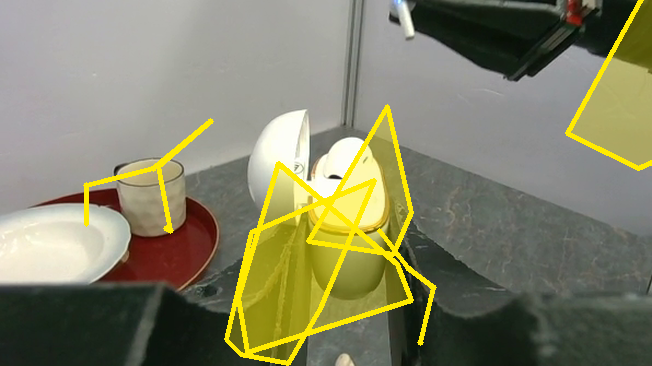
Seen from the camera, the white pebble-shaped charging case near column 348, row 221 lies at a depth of 11.9 centimetres.
